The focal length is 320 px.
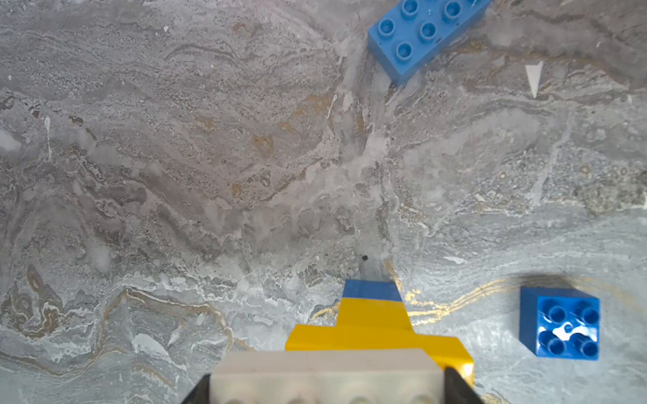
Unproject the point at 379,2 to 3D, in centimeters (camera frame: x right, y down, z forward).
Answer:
(3.4, -11.4, 19.4)

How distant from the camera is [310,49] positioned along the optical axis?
7.89 inches

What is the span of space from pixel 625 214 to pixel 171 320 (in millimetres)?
285

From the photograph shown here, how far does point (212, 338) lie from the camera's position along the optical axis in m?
0.213

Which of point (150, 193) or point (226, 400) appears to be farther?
point (150, 193)

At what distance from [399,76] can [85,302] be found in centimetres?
25.5

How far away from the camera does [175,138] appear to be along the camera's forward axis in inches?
8.47

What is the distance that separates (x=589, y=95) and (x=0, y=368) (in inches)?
17.02

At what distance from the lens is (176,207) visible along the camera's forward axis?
216 millimetres

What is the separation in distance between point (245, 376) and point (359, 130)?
0.150m

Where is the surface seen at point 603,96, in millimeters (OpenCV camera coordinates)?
(158, -56, 176)

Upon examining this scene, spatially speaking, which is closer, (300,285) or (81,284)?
(300,285)

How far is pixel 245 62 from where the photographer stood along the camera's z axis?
0.207 metres

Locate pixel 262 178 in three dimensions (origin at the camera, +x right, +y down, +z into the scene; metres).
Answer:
(-0.039, -0.014, 0.206)

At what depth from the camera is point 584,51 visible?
177 mm

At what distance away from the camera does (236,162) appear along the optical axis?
0.209m

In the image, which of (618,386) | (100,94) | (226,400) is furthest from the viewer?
(100,94)

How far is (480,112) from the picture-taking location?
0.186 metres

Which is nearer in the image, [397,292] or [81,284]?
[397,292]

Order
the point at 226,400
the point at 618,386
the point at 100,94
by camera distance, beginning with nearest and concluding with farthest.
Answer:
the point at 226,400, the point at 618,386, the point at 100,94

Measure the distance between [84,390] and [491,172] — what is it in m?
0.308

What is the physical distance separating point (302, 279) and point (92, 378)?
0.168m

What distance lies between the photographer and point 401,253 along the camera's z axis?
0.194 m
